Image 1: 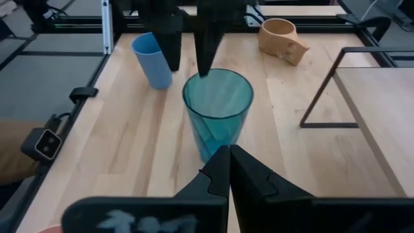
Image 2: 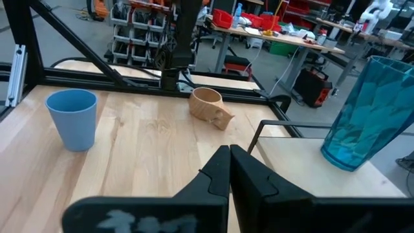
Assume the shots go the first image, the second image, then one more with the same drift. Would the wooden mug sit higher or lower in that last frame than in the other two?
Lower
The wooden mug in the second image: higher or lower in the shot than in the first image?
Lower
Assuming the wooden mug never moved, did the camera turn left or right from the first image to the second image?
Right
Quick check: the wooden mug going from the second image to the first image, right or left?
Right
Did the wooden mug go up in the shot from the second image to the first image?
Yes
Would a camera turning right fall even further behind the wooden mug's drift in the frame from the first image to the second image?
Yes
